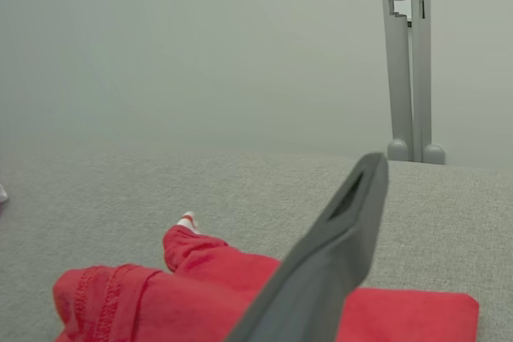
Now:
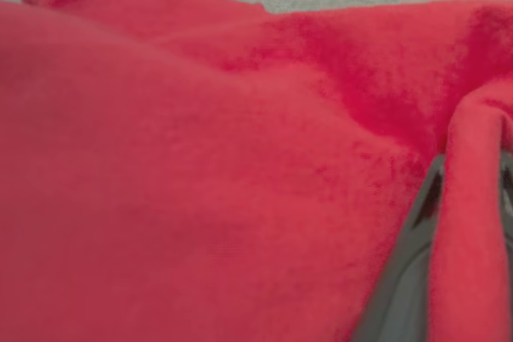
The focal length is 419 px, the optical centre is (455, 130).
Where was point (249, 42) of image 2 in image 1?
hidden
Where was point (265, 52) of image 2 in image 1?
hidden
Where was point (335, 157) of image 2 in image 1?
out of view
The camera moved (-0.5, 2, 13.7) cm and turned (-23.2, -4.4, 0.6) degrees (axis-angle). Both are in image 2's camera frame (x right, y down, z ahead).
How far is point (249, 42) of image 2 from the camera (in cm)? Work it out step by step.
In image 1: hidden, so can't triangulate
Depth by eye ≈ 11.5 cm
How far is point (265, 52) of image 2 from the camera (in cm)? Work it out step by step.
In image 1: hidden, so can't triangulate
Depth by eye ≈ 11.4 cm
